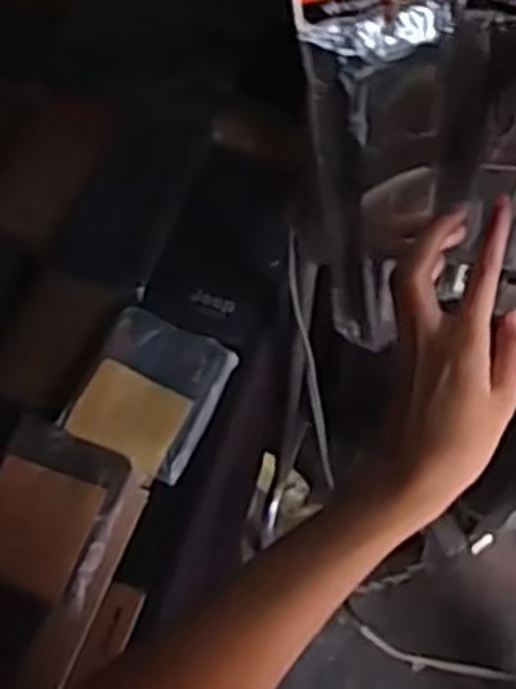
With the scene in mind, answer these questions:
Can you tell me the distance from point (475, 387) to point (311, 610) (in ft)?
0.452

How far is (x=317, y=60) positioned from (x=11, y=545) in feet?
1.533

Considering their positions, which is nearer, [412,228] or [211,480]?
[412,228]

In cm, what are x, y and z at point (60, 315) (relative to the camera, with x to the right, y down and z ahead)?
(-16.5, -2.5, 80.9)

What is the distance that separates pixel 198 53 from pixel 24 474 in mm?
419

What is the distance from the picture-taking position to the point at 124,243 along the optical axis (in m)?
0.839

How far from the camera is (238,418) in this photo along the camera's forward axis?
0.827 metres

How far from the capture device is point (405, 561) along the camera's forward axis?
4.490ft

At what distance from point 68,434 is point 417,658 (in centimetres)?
77.2

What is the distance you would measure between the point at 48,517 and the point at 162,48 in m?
0.440

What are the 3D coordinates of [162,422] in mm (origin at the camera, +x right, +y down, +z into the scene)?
(-76, 61, 775)

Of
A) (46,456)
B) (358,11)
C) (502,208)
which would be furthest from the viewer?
(46,456)

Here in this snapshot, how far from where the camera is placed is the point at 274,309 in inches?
33.12

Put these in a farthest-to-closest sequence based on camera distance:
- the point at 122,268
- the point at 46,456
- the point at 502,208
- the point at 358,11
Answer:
the point at 122,268, the point at 46,456, the point at 502,208, the point at 358,11

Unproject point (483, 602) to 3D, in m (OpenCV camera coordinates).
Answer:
(0.327, 0.371, 1.390)

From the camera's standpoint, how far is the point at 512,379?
19.58 inches

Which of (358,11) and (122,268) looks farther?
(122,268)

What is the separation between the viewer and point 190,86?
0.885 m

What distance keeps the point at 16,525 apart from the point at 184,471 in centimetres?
13.4

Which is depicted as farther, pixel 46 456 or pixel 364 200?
pixel 46 456

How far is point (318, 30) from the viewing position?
376 millimetres

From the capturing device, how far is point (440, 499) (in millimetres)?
492

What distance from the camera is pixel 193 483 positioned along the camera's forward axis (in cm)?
78.4
